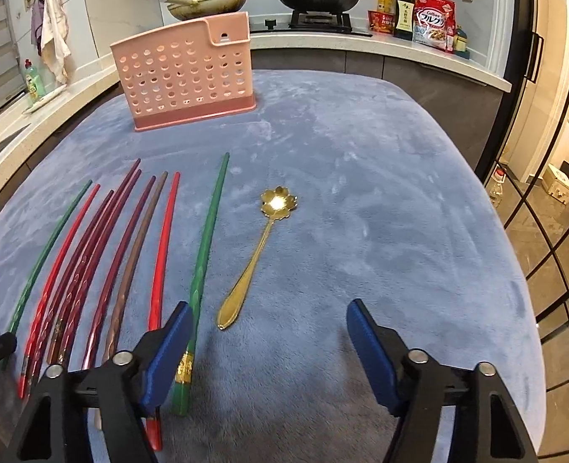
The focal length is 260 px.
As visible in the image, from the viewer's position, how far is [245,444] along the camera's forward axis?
0.10m

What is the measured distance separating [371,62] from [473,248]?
696 millimetres

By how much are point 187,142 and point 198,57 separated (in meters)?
0.12

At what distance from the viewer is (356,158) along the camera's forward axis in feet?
0.84

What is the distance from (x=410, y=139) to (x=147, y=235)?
0.31m

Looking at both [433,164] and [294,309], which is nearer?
[294,309]

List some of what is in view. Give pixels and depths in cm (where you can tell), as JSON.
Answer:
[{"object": "gold flower-bowl spoon", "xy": [256, 251], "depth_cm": 18.3}, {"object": "glass partition", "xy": [554, 251]}]

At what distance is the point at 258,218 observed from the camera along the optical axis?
20.4 centimetres

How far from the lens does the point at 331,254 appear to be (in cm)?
18.1

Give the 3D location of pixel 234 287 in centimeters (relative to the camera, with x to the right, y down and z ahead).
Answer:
(-3.3, 3.6, 16.4)

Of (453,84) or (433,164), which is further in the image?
(453,84)

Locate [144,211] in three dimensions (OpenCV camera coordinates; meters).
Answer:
(-0.127, -0.019, 0.212)

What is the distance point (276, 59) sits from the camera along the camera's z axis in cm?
64.9

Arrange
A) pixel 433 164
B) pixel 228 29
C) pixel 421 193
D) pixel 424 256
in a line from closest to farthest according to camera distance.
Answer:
pixel 424 256, pixel 421 193, pixel 433 164, pixel 228 29

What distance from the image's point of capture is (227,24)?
0.27 meters

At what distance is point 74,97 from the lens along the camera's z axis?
0.41m

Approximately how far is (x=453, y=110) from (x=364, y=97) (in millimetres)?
607

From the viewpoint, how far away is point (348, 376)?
127mm
